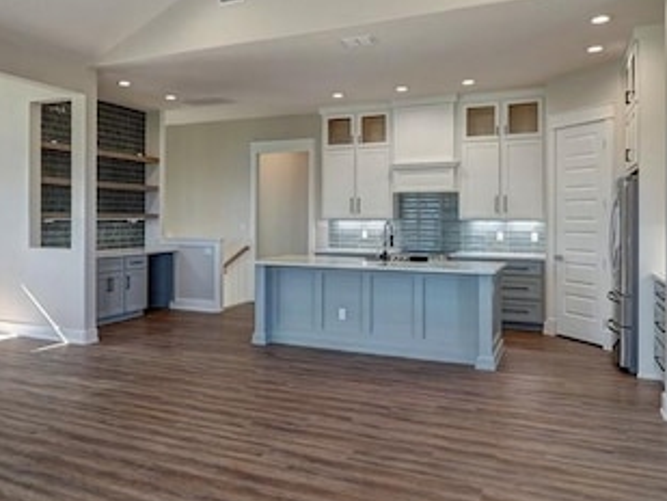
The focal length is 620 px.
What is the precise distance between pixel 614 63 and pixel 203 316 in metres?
5.66

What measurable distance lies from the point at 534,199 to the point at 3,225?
618 cm

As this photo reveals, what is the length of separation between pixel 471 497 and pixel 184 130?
8.53 metres

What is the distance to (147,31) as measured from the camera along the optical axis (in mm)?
5681

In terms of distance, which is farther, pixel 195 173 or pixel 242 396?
pixel 195 173

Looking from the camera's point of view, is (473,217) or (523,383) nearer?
(523,383)

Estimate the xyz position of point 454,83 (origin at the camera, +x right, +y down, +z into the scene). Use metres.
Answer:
(1.36, -1.95, 7.25)

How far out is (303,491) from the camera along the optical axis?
304cm

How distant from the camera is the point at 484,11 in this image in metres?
4.65

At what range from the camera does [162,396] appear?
455 cm

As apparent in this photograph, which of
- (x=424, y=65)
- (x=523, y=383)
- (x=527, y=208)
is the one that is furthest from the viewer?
(x=527, y=208)

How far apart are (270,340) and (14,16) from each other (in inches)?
153

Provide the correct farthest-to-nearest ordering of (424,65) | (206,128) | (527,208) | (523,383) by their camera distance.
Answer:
(206,128) → (527,208) → (424,65) → (523,383)

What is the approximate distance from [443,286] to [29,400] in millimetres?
3571

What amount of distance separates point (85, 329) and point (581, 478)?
191 inches

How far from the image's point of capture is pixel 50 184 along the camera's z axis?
21.5 feet

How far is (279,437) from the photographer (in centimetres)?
376

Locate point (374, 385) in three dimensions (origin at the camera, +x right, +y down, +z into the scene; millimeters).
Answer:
(292, 1045, 4980)

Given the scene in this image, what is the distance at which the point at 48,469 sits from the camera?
3.19 meters

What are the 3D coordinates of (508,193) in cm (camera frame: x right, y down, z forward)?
(207, -71, 773)

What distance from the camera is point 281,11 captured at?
5.10 meters

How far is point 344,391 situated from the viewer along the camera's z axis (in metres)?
4.77

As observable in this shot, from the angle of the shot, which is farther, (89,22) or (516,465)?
(89,22)
